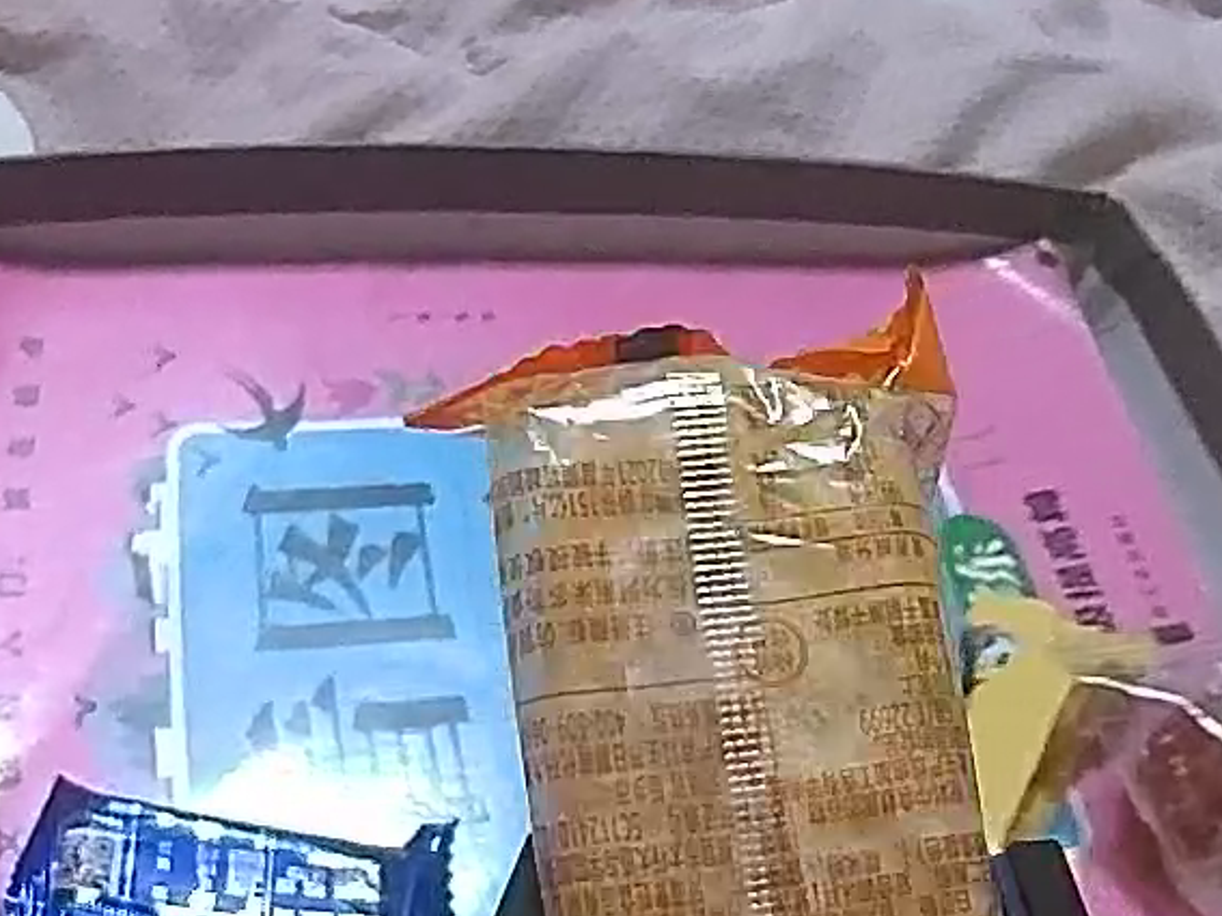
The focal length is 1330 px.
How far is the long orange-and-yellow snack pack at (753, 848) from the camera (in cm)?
10.6
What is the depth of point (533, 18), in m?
0.350
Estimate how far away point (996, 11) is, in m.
0.413
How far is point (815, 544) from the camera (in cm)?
10.9
